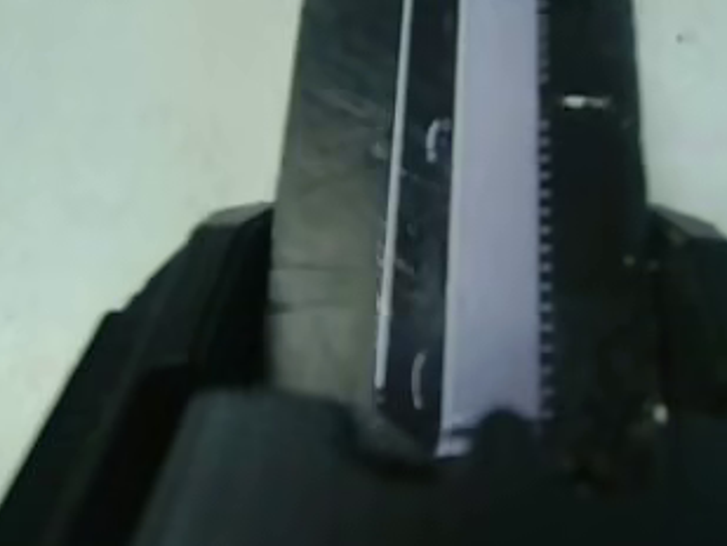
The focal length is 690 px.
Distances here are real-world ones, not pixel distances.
The spot at pixel (x=184, y=337) and the spot at pixel (x=723, y=151) sit about 0.110m from each other.
The distance from the camera to the spot at pixel (x=184, y=337) is 0.080m.
The range from the camera to the spot at pixel (x=97, y=464) is 0.068m.
distance from the spot at pixel (x=114, y=300) to the spot at pixel (x=311, y=210) is roughly 0.033m
The z-distance from the camera to the spot at pixel (x=114, y=300) is 0.107m.
The spot at pixel (x=50, y=358) and the spot at pixel (x=27, y=62) sit about 0.052m from each other.
The z-distance from the camera to the spot at pixel (x=50, y=358) is 0.103m.
From the lens, the spot at pixel (x=311, y=210) is about 0.100m away.
